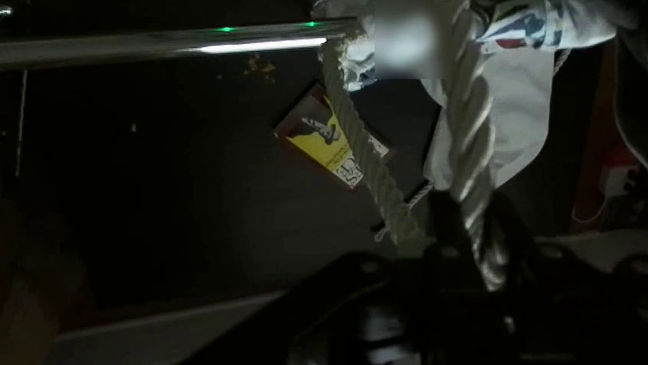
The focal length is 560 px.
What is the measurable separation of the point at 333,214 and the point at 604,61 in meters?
0.54

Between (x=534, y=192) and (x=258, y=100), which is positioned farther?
(x=534, y=192)

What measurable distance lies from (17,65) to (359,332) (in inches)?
14.09

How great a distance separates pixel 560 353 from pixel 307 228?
2.972 ft

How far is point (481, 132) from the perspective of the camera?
154 mm

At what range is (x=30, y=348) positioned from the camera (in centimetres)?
101.4

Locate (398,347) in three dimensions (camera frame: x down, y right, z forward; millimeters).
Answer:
(37, 17, 124)

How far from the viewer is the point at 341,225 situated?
39.86 inches

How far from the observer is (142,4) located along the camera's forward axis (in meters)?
0.76

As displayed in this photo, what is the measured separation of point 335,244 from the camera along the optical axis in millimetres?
1030

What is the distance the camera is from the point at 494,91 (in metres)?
0.84

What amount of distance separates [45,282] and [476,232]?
3.667ft

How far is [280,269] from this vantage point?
3.414 ft

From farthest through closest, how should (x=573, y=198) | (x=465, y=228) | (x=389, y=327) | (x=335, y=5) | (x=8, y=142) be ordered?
(x=573, y=198), (x=8, y=142), (x=335, y=5), (x=465, y=228), (x=389, y=327)

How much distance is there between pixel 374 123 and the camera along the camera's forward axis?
0.92 meters

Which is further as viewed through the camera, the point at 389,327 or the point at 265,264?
the point at 265,264

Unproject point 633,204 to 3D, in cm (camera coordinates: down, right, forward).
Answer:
(7.2, 100.7, 174.8)

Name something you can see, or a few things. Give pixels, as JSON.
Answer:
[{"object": "white cord", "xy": [469, 116]}]
